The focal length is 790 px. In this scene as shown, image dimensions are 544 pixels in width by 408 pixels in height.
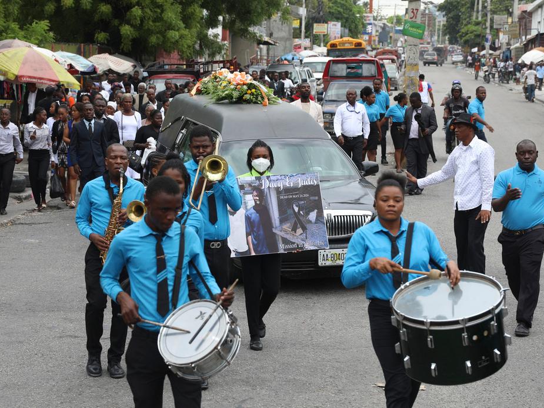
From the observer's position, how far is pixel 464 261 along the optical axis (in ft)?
27.3

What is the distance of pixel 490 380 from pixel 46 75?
44.4ft

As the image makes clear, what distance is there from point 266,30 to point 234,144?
58.9 m

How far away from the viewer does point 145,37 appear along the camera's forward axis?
101 ft

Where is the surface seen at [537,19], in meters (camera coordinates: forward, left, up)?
(74.82, -25.12, 17.43)

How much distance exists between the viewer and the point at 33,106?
19.2 metres

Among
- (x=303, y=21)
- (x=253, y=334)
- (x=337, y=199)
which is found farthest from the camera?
(x=303, y=21)

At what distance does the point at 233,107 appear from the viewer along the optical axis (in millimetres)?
10613

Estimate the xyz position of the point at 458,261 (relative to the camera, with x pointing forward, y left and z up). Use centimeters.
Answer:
(832, -196, -60)

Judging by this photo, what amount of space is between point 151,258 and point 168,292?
21cm

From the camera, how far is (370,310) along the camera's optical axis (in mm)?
4816

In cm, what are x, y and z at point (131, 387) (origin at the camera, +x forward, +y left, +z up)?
(441, 78, -102)

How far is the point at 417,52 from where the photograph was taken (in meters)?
20.8

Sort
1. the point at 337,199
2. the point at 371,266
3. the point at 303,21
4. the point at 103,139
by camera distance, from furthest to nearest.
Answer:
the point at 303,21
the point at 103,139
the point at 337,199
the point at 371,266

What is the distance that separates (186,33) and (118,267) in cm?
2669

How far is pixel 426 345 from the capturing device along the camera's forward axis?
4170mm

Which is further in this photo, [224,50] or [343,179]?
[224,50]

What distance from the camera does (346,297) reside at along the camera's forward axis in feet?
28.7

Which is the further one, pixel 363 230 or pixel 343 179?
pixel 343 179

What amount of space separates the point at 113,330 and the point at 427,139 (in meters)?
9.68

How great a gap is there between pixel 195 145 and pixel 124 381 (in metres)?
1.98

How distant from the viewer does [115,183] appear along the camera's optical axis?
6290 millimetres

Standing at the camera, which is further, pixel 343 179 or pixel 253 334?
pixel 343 179
